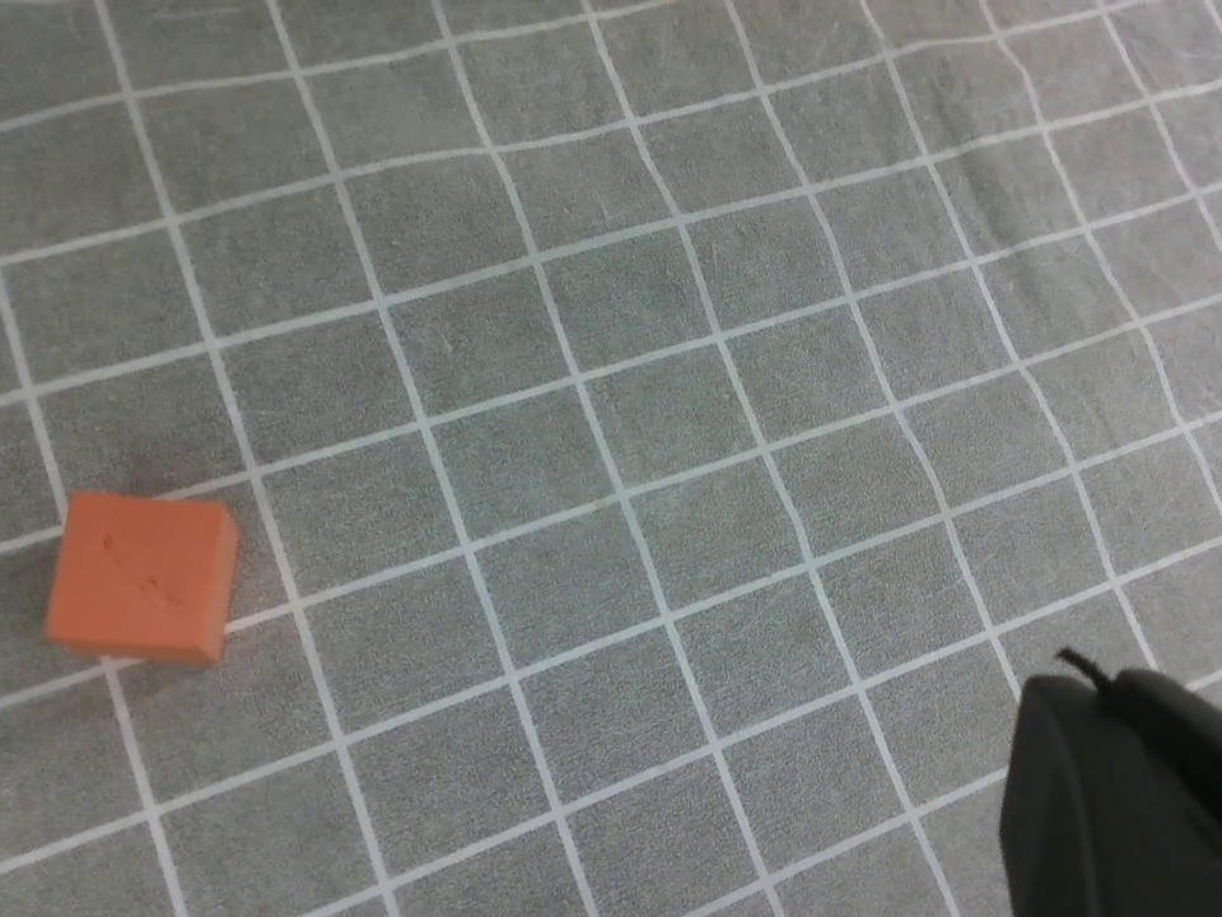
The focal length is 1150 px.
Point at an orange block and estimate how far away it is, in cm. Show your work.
Pixel: (145, 558)
Endpoints: (135, 656), (149, 499)
Apparent size = √((149 - 135)² + (656 - 499)²) = 158 px
True size ≈ 3.7 cm
Depth = focal length × true size / apparent size = 1150 × 3.7 / 158 = 26.9 cm
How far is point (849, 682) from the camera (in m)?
0.34
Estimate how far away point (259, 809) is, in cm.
29.6
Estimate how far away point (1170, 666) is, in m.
0.37
